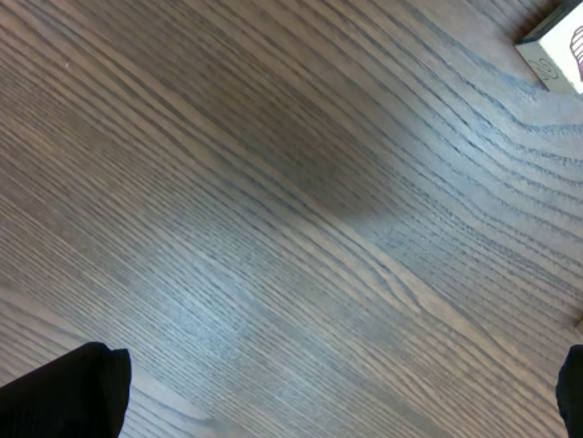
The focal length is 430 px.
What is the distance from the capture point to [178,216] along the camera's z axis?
25.0 cm

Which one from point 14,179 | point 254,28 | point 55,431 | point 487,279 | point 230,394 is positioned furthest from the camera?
point 230,394

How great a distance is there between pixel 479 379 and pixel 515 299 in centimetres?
5.7

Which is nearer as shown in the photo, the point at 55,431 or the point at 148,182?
the point at 55,431

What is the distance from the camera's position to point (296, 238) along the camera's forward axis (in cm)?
24.4

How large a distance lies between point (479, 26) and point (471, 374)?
0.645 feet

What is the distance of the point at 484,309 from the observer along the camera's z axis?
0.792 ft

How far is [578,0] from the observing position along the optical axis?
0.17m

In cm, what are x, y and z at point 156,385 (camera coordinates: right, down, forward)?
(-8.7, 10.8, 28.9)

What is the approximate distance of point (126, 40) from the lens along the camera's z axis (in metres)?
0.23

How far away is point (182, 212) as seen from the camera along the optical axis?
249 mm

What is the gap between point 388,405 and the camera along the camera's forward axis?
10.64 inches

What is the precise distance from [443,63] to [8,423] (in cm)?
21.0

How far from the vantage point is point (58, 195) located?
0.26 metres

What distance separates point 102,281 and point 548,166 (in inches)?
10.27

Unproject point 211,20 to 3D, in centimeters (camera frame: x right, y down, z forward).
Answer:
(-3.9, -9.8, 21.6)

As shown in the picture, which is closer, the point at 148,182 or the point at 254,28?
the point at 254,28

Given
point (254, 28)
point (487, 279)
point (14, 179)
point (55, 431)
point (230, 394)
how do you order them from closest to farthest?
point (55, 431), point (254, 28), point (487, 279), point (14, 179), point (230, 394)

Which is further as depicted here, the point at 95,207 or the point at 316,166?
the point at 95,207

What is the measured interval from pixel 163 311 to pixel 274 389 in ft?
0.28

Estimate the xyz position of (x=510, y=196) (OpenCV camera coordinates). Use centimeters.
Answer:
(11.6, -1.2, 22.0)

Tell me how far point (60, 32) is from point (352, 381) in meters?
0.25

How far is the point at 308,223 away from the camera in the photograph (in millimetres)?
241
